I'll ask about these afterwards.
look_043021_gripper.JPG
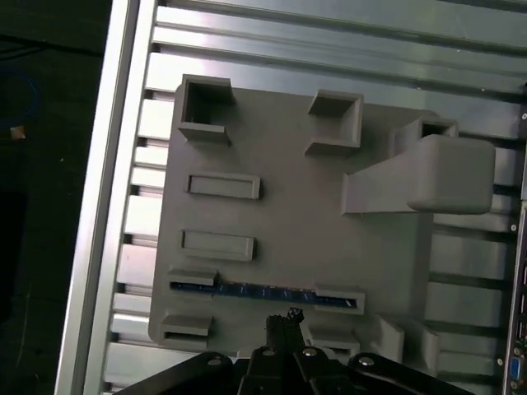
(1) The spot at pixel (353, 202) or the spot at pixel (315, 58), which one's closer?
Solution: The spot at pixel (353, 202)
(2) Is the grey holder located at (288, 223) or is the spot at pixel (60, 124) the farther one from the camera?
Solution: The spot at pixel (60, 124)
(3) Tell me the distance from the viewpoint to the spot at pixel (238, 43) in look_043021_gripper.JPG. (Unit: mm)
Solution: 269 mm
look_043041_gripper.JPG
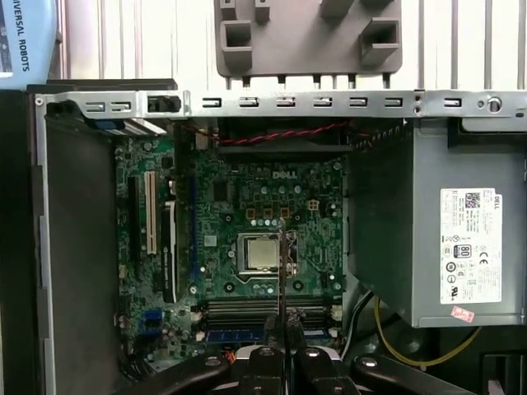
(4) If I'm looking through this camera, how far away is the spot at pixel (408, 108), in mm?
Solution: 199 mm
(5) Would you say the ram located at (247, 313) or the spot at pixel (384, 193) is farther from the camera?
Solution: The ram located at (247, 313)
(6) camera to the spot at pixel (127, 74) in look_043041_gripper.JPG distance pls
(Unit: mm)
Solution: 358 mm
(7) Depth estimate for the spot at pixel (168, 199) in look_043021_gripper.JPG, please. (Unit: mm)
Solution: 256 mm
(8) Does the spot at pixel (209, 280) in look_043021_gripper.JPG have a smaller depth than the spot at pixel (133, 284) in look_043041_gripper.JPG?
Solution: Yes
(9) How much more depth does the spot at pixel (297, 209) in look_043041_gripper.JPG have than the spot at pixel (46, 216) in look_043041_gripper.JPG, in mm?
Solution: 156 mm
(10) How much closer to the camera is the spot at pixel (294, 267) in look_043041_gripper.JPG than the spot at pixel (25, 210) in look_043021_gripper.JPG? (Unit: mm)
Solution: 703 mm
